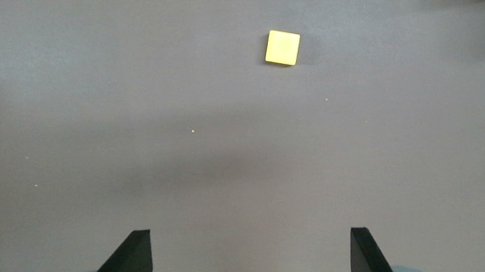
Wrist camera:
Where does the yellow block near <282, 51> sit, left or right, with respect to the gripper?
right
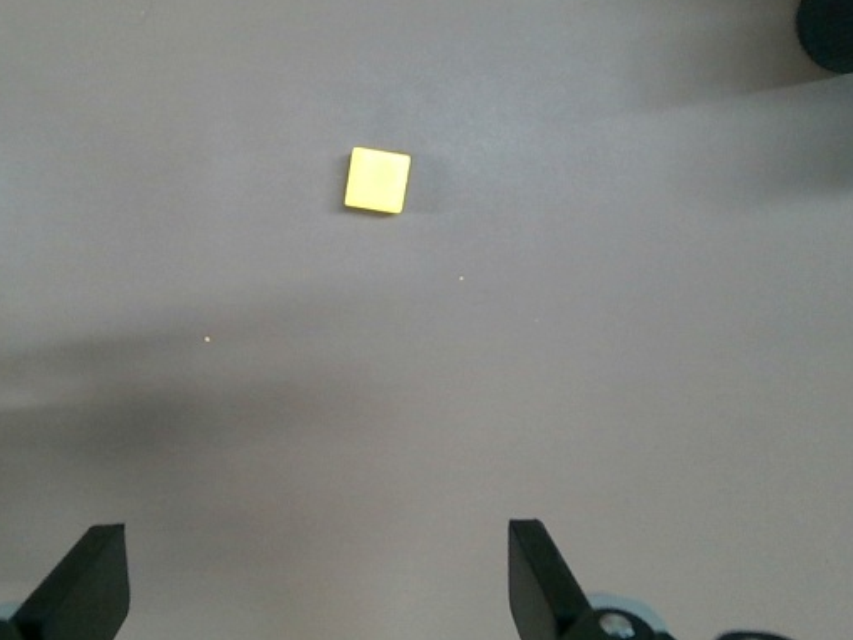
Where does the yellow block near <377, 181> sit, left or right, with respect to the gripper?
right
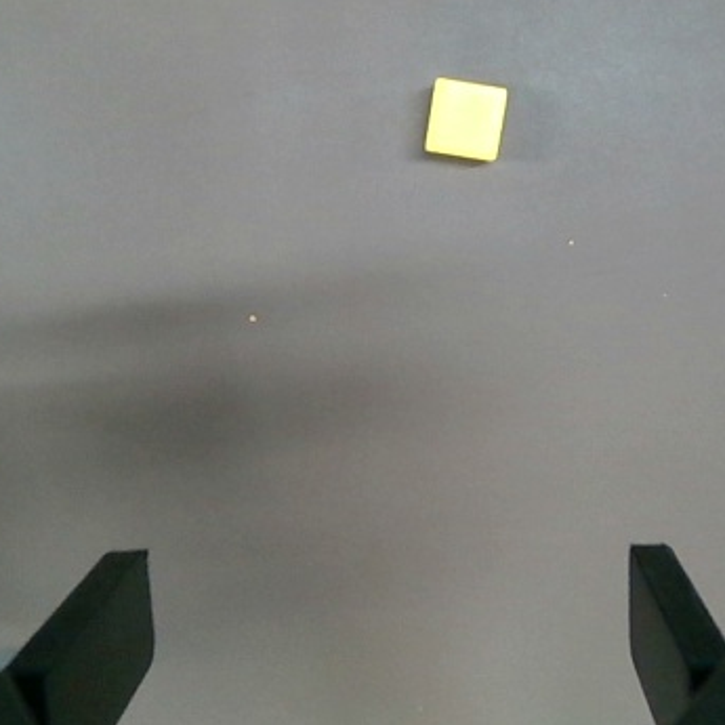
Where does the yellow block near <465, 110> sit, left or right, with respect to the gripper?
right
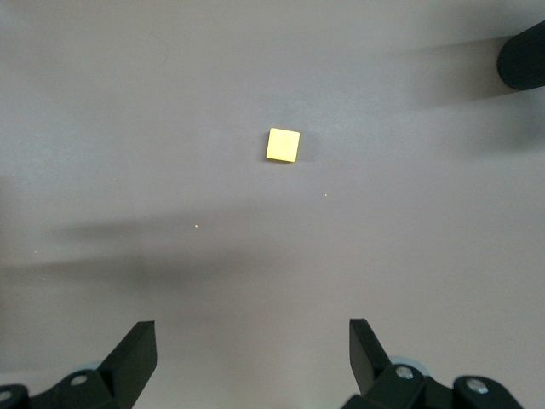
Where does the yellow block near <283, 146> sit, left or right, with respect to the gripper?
right
